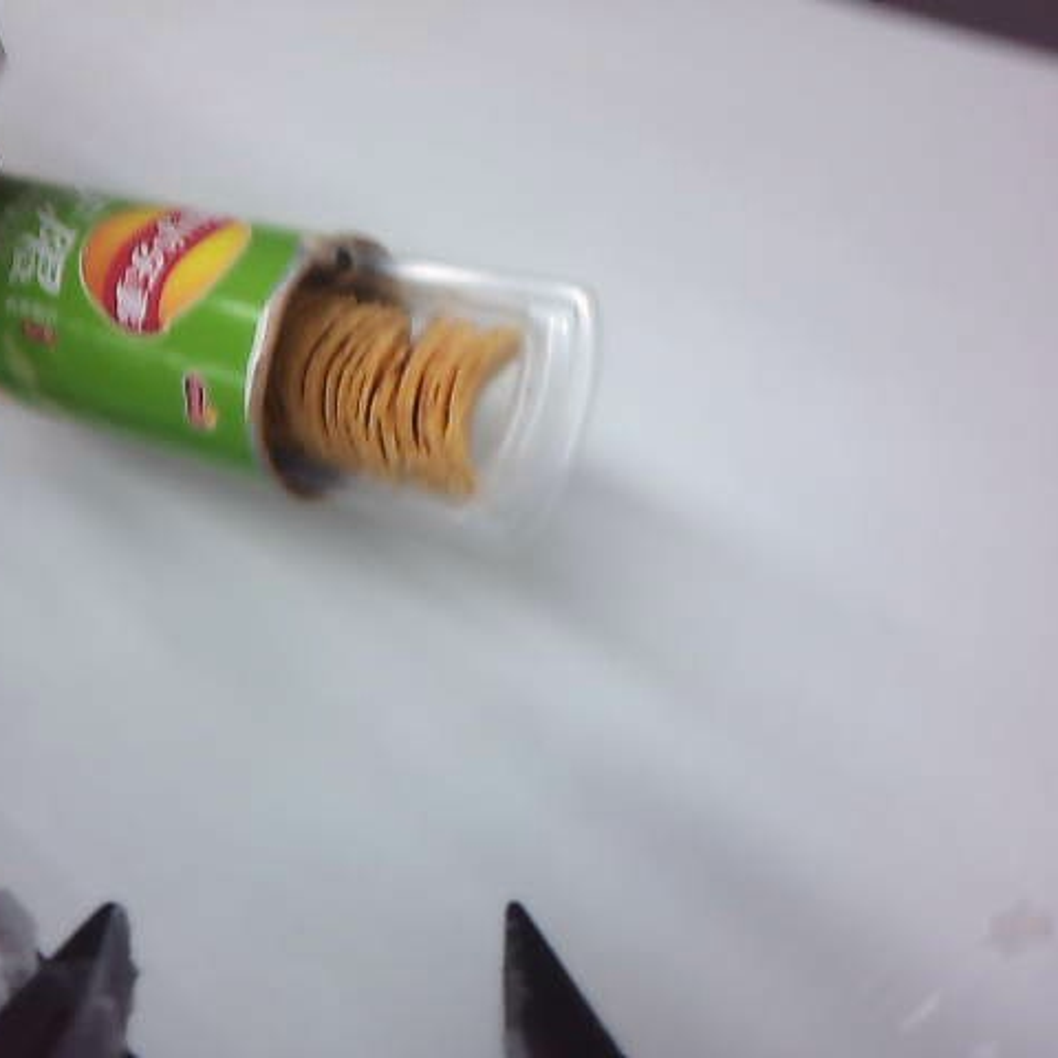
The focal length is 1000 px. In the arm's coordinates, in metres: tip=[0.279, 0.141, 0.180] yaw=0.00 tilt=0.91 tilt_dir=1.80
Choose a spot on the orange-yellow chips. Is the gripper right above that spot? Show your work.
Orange-yellow chips: pixel (380, 397)
Spot straight below the gripper: (601, 886)
Error right in the image ≈ -0.026 m
Error up in the image ≈ 0.101 m
Image right, in the arm's axes = (cos(yaw), sin(yaw)) = (cos(0.00), sin(0.00)) = (1.000, 0.000)
Image up, in the arm's axes = (-sin(yaw), cos(yaw)) = (0.000, 1.000)
Move = error right * image right + error up * image up = -0.026 * (1.000, 0.000) + 0.101 * (0.000, 1.000) = (-0.026, 0.101) m
Goal = tip + move = (0.279, 0.141) + (-0.026, 0.101) = (0.253, 0.242) m
Distance to move = sqrt((-0.026)^2 + 0.101^2) = 0.104 m
Lined up (within 0.02 m)? 0.104 >= 0.02, so no
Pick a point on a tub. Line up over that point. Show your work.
Tub: pixel (106, 298)
Spot straight below the gripper: (601, 886)
Error right in the image ≈ -0.090 m
Error up in the image ≈ 0.129 m
Image right, in the arm's axes = (cos(yaw), sin(yaw)) = (cos(0.00), sin(0.00)) = (1.000, 0.000)
Image up, in the arm's axes = (-sin(yaw), cos(yaw)) = (0.000, 1.000)
Move = error right * image right + error up * image up = -0.090 * (1.000, 0.000) + 0.129 * (0.000, 1.000) = (-0.090, 0.129) m
Goal = tip + move = (0.279, 0.141) + (-0.090, 0.129) = (0.189, 0.270) m
Distance to move = sqrt((-0.090)^2 + 0.129^2) = 0.157 m
Lined up already (within 0.02 m)? 0.157 >= 0.02, so no
